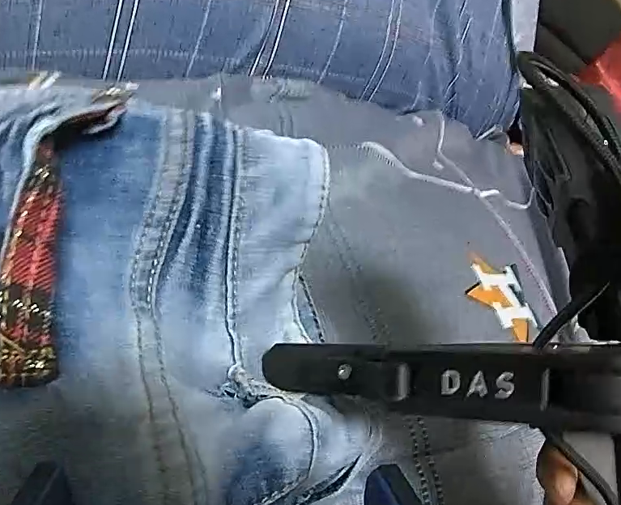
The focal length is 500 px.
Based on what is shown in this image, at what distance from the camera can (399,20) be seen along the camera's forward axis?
0.554 meters

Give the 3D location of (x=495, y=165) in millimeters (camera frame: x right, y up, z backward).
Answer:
(250, 122, -633)

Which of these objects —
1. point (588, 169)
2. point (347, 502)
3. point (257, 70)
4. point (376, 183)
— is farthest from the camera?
point (257, 70)

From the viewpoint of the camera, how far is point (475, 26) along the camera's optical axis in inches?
24.74

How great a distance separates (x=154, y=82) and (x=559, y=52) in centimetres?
76.1

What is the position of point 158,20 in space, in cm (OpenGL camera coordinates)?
(-12.8, 22.0, -41.2)

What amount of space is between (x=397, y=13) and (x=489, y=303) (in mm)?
368

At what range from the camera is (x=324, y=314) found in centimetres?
27.3

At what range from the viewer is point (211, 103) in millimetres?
400

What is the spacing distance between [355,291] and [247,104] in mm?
213

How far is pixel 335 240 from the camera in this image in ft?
1.065

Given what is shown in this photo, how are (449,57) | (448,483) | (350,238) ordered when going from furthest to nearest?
(449,57)
(350,238)
(448,483)

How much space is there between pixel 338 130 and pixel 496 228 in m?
0.183

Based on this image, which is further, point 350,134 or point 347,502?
point 350,134

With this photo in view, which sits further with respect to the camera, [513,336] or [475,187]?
[475,187]

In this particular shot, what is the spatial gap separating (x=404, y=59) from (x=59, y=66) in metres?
0.396

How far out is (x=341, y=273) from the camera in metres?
0.306

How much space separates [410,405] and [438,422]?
0.158m

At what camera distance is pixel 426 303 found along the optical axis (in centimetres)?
33.3

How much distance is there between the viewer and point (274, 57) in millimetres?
499

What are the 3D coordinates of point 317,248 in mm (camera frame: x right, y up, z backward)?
(5, 2, -310)

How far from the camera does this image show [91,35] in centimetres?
38.6

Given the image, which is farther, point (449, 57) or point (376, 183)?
point (449, 57)
